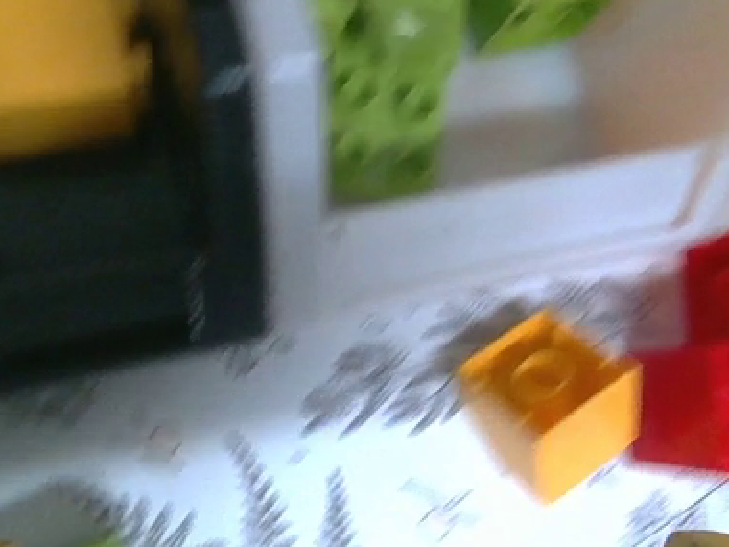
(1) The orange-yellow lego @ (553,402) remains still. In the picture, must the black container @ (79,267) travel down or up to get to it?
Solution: Down.
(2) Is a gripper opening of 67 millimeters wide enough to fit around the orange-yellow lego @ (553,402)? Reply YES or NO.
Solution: YES.
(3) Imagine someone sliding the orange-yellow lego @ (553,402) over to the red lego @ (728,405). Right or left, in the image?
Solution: Right.
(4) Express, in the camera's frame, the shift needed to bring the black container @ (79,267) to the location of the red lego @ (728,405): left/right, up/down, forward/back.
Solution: 141 millimeters right; 31 millimeters down; 31 millimeters forward.
